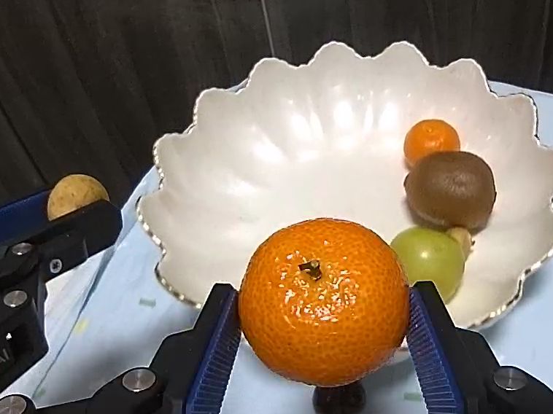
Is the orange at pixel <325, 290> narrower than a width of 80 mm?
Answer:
yes
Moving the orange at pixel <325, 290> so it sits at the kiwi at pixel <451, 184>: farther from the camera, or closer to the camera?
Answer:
farther
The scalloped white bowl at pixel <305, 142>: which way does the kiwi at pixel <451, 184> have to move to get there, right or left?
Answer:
left
